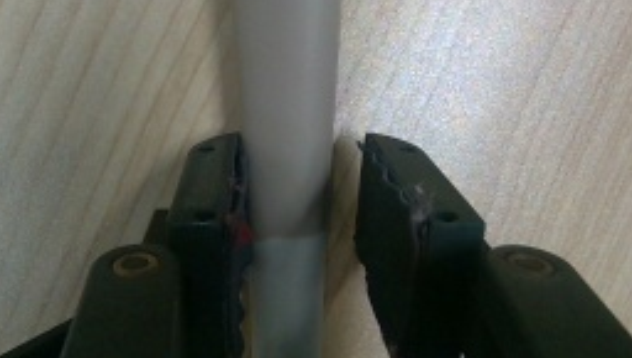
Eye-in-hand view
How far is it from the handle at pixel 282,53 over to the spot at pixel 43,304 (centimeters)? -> 7.0 centimeters.
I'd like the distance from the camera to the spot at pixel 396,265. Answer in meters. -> 0.080 meters.
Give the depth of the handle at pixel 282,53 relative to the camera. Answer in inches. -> 3.2 inches.
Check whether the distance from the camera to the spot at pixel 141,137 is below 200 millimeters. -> Yes.
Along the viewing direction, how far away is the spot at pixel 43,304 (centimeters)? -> 10.3 centimeters.
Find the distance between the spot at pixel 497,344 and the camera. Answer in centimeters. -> 6.7 centimeters.
